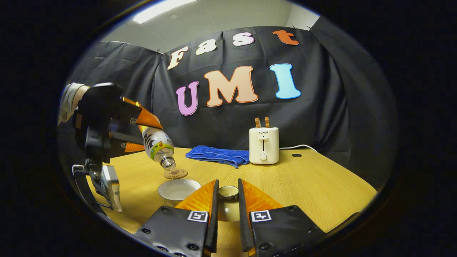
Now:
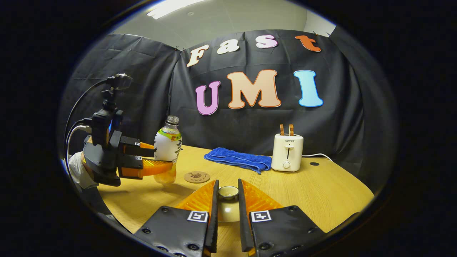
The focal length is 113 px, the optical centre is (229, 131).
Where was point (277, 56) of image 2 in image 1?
[253, 52]
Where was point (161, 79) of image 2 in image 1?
[144, 83]
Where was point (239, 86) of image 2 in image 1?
[216, 84]
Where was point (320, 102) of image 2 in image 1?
[298, 93]
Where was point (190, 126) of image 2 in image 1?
[173, 128]
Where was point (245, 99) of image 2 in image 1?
[222, 96]
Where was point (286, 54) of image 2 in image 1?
[262, 50]
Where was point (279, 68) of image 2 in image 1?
[255, 64]
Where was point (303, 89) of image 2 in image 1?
[279, 81]
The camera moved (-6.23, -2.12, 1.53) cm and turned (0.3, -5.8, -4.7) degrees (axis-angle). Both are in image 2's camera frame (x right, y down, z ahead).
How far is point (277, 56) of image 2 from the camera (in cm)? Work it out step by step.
In image 1: (253, 52)
Lens distortion: too large to triangulate
Depth by eye ≈ 67.5 cm
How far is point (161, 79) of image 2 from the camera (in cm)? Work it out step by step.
In image 1: (144, 83)
Lens distortion: too large to triangulate
Depth by eye ≈ 106.7 cm
